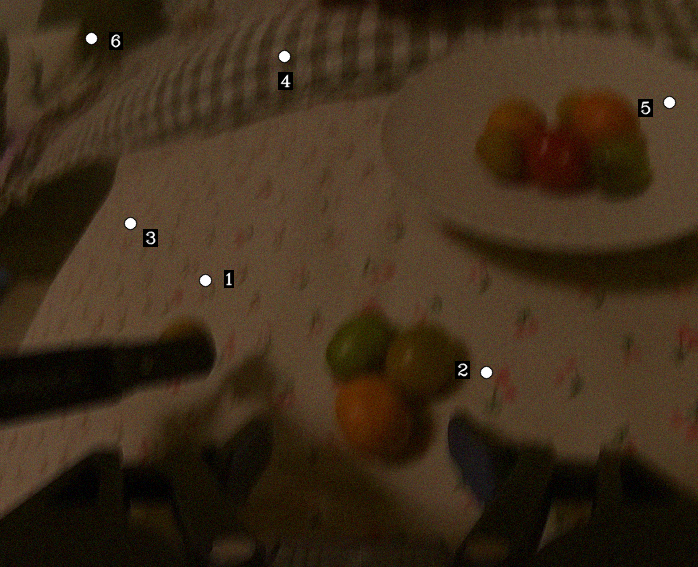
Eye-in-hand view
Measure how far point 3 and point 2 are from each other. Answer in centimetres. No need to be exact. 36
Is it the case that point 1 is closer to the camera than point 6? Yes
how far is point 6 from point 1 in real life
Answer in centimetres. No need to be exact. 113
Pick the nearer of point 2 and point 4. point 2
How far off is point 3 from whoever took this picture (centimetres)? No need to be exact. 39
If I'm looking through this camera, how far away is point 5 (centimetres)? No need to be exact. 19
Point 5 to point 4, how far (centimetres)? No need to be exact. 33
